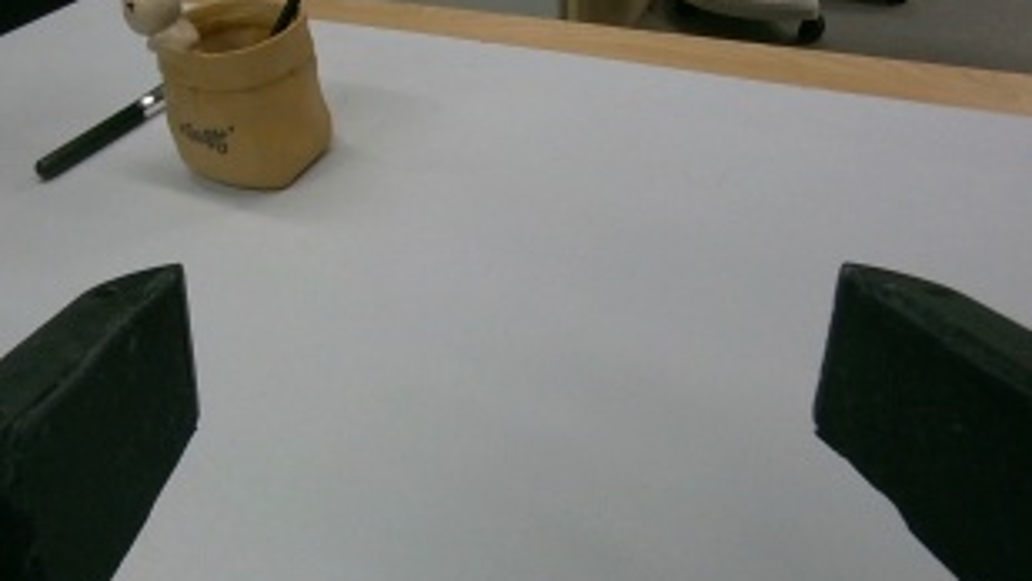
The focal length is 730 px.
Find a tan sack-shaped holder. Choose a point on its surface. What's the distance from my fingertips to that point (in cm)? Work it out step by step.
Where the fingertips would meet: at (497, 291), depth ≈ 11.2 cm
Tan sack-shaped holder: at (245, 108), depth ≈ 34.5 cm
Ahead = object depth - fingertip depth = 34.5 - 11.2 = 23.3 cm
Right of the fingertips ≈ -10.1 cm
Down from the fingertips ≈ -7.3 cm
Straight-line distance = sqrt(ahead^2 + right^2 + down^2) = sqrt(23.3^2 + (-10.1)^2 + (-7.3)^2) = 26.4 cm
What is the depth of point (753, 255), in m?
0.30
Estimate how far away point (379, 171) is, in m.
0.38
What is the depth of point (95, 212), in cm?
37.8
